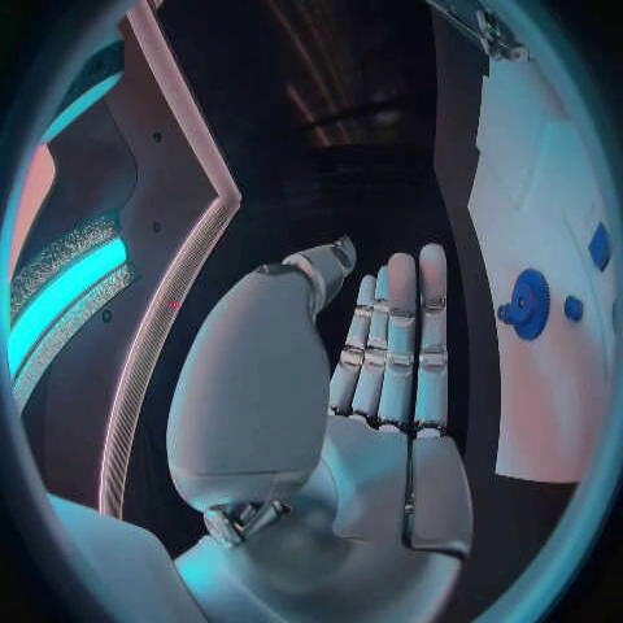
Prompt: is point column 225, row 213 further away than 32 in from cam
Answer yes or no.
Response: yes

